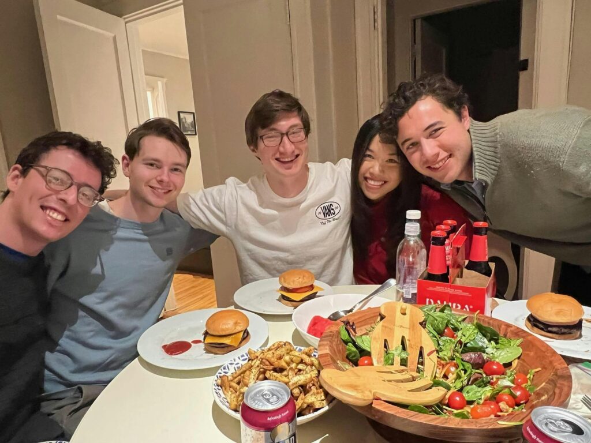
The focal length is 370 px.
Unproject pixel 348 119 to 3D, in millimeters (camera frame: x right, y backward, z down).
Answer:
(399, -2791, -762)

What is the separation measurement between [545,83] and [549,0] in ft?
1.55

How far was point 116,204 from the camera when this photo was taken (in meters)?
1.54

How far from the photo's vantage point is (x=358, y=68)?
9.20 ft

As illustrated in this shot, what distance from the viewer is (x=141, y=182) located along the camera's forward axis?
4.85 ft

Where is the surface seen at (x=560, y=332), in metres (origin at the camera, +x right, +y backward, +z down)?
(0.70, -0.98, 0.29)

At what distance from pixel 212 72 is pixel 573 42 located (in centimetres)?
232

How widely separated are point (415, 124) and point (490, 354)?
0.92 meters

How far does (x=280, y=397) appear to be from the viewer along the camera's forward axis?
0.62 m

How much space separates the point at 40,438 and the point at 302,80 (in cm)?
217

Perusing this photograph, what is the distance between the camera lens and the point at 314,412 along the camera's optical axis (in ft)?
2.44

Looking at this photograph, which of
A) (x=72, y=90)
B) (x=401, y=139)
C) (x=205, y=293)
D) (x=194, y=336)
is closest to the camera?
(x=194, y=336)

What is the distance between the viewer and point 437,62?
4.12m

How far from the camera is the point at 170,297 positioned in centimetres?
358

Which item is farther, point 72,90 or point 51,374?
point 72,90

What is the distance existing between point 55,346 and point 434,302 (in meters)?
1.32

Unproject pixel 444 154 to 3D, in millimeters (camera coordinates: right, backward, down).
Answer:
(580, -1456, -260)

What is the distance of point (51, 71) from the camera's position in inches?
108

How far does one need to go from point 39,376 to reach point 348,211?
1.36 m

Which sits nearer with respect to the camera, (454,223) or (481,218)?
(454,223)

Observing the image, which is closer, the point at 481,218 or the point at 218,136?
the point at 481,218

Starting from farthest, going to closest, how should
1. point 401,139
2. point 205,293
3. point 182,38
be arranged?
point 182,38 → point 205,293 → point 401,139

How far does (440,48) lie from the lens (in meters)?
4.12
